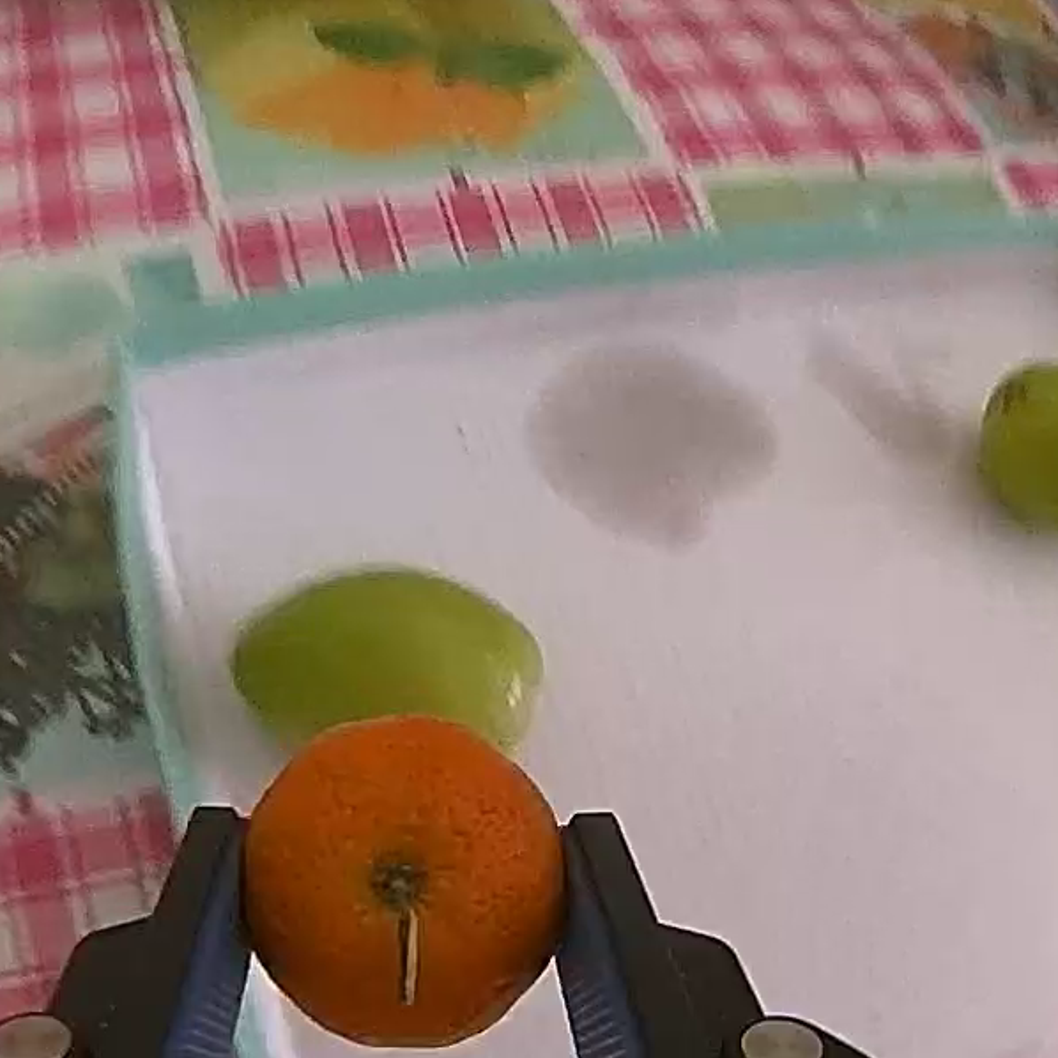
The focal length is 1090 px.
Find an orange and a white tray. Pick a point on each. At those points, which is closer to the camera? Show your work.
Orange: pixel (406, 874), depth ≈ 10.0 cm
White tray: pixel (986, 788), depth ≈ 21.4 cm
Compare the depths: 10.0 < 21.4
Closer: orange
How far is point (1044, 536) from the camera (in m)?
0.244
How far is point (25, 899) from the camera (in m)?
0.187
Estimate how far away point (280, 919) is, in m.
0.102
